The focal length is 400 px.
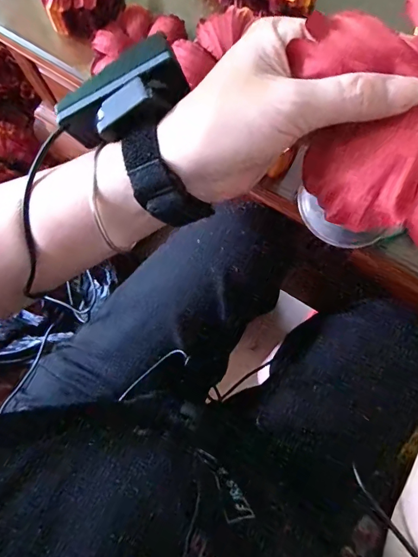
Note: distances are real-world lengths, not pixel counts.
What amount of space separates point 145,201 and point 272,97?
78mm

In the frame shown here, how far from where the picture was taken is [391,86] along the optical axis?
0.588ft

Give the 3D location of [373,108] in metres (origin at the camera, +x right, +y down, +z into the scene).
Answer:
(0.074, -0.077, 0.180)

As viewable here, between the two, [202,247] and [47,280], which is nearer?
[47,280]

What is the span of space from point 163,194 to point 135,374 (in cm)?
27.3

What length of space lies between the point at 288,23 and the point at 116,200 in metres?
0.121

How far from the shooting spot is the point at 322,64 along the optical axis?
0.621 ft

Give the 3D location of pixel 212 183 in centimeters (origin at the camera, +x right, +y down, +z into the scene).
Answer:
(0.2, -4.9, 20.5)

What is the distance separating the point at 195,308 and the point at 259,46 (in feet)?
0.930

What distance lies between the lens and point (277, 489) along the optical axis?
0.385 metres

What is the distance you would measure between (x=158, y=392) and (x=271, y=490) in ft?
0.466

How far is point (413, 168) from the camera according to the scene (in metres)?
0.187

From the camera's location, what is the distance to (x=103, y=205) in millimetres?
211

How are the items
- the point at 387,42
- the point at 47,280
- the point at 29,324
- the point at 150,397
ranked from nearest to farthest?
the point at 387,42 → the point at 47,280 → the point at 150,397 → the point at 29,324

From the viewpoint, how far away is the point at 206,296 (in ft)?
1.404

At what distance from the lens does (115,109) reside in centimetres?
19.7

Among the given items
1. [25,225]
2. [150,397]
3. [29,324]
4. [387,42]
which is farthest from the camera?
[29,324]

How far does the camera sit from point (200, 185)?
0.206m

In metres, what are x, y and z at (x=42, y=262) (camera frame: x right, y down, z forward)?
(-0.103, -0.010, 0.244)

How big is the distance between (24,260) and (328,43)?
203 mm

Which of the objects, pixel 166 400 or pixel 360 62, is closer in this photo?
pixel 360 62

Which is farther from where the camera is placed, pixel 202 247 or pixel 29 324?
pixel 29 324

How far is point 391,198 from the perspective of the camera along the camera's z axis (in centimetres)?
19.2
